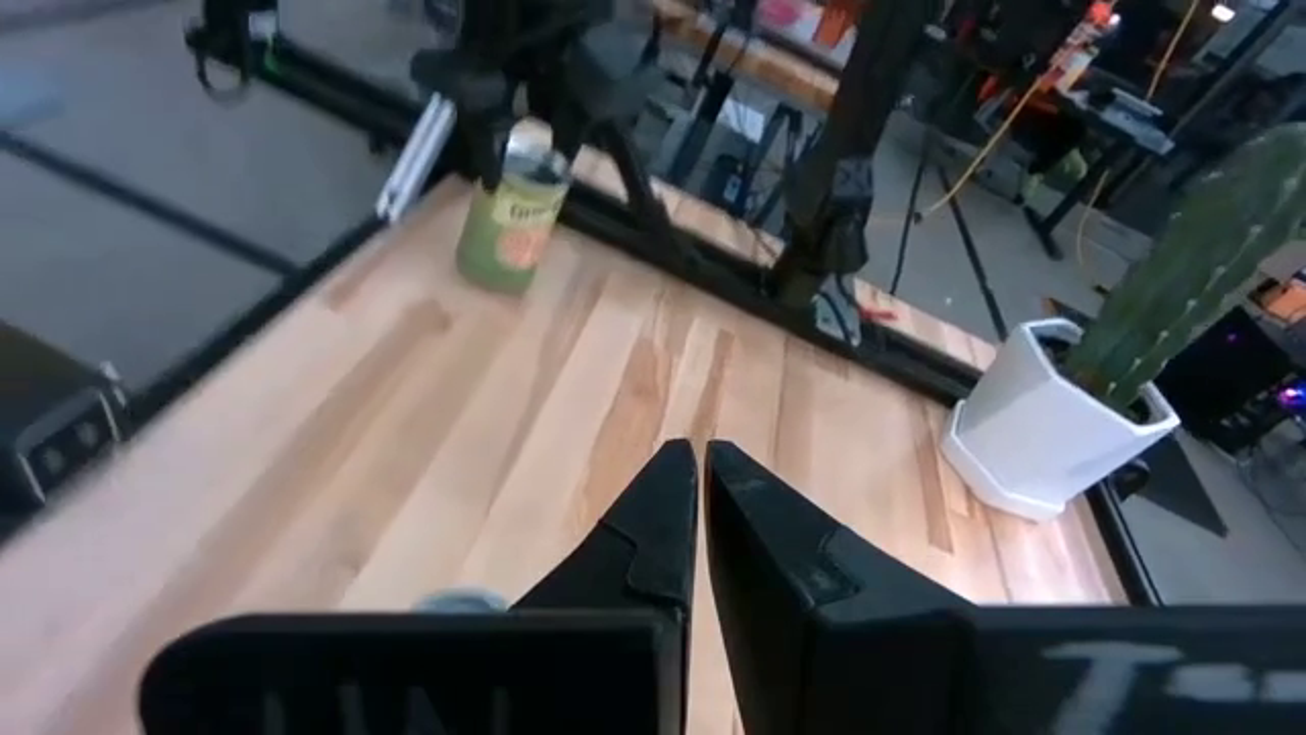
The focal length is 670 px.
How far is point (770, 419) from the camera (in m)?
0.573
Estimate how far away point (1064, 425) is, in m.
0.545
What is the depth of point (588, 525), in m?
0.426
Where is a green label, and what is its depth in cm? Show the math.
Pixel: (511, 205)
Edges: (493, 222), (550, 228)
Span in pixels = sqrt((550 - 493)**2 + (228 - 222)**2) = 57 px
Physical span ~ 4.4 cm
Distance from the camera = focal length * physical span / span in pixels = 670 * 4.4 / 57 = 51.7 cm
